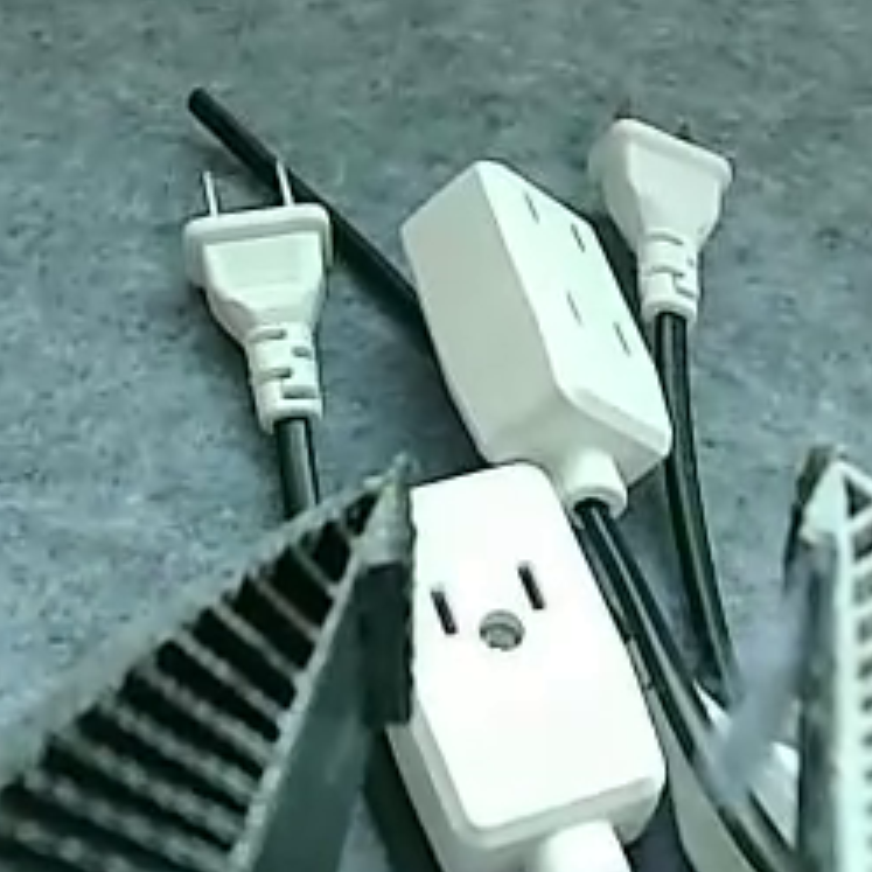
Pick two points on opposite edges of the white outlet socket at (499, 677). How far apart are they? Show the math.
Physical size ≈ 4.5 cm
Endpoints: (425, 489), (560, 831)
Apparent size = √((560 - 425)² + (831 - 489)²) = 368 px
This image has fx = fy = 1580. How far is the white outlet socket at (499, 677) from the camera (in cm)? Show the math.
Distance from the camera = focal length · physical size / apparent size = 1580 · 4.5 / 368 = 19.3 cm
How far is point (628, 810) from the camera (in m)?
0.176
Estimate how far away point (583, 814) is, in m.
0.173
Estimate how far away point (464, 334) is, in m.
0.220
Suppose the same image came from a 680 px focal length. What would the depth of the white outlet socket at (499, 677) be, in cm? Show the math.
Distance from the camera = focal length · physical size / apparent size = 680 · 4.5 / 368 = 8.3 cm
